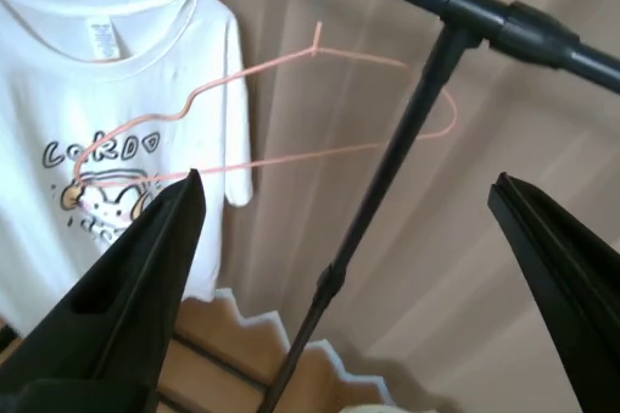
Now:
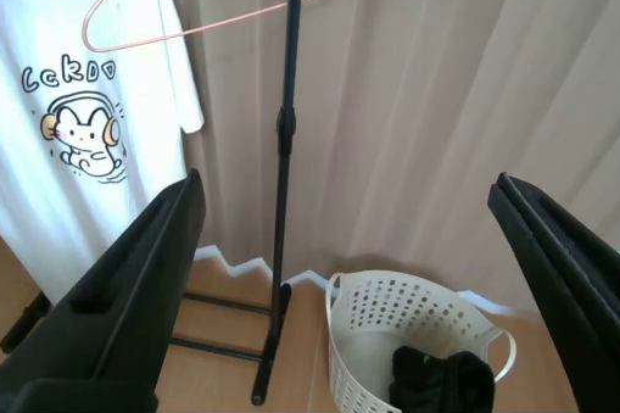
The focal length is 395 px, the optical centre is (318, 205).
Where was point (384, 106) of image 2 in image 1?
[460, 242]
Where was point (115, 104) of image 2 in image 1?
[152, 176]
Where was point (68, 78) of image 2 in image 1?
[100, 156]
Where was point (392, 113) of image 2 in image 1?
[468, 252]
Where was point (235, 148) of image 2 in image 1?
[279, 219]
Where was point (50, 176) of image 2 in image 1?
[58, 244]
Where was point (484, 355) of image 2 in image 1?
out of view
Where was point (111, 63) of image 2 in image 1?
[155, 136]
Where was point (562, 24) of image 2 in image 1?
out of view
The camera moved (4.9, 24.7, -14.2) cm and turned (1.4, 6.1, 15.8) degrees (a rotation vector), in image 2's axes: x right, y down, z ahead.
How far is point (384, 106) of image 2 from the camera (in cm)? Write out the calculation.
Match in image 1: (460, 242)
Lens distortion: small
With the camera's turn undone = (460, 242) rotated by (-1.4, -6.1, -15.8) degrees = (421, 217)
Parallax in y = 217 − 106 = 111 px
Pixels from centre = 217 − 205 = 12 px
Depth = (focal length × move down − pixels from centre × move ahead) / parallax = (395 × 24.7 − 12 × (-14.2)) / 111 = (9756.5 − (-170.4)) / 111 = 9926.9 / 111 = 89.4 cm
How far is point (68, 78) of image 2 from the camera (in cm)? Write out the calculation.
Match in image 1: (100, 156)
Lens distortion: small
With the camera's turn undone = (100, 156) rotated by (-1.4, -6.1, -15.8) degrees = (38, 234)
Parallax in y = 234 − 78 = 156 px
Pixels from centre = 234 − 205 = 29 px
Depth = (focal length × move down − pixels from centre × move ahead) / parallax = (395 × 24.7 − 29 × (-14.2)) / 156 = (9756.5 − (-411.8)) / 156 = 10168.3 / 156 = 65.2 cm
